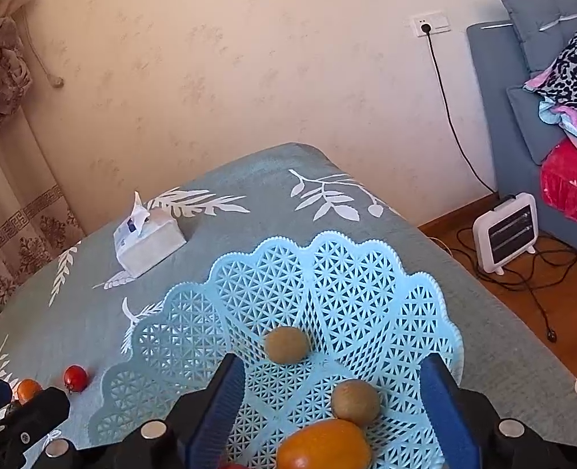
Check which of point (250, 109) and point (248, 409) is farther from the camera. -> point (250, 109)
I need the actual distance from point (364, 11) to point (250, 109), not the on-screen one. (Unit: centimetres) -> 56.6
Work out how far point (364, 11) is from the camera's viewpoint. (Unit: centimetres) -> 109.4
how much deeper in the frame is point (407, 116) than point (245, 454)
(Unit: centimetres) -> 110.7
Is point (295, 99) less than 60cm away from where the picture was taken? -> no
